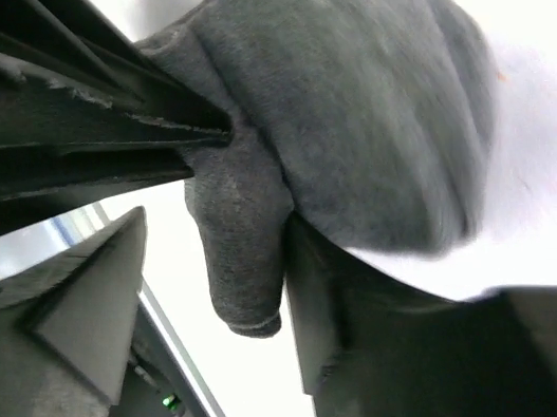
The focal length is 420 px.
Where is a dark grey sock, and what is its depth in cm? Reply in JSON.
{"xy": [349, 72], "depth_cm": 10.1}
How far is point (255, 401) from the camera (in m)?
0.263
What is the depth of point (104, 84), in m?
0.096
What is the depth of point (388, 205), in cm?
11.1
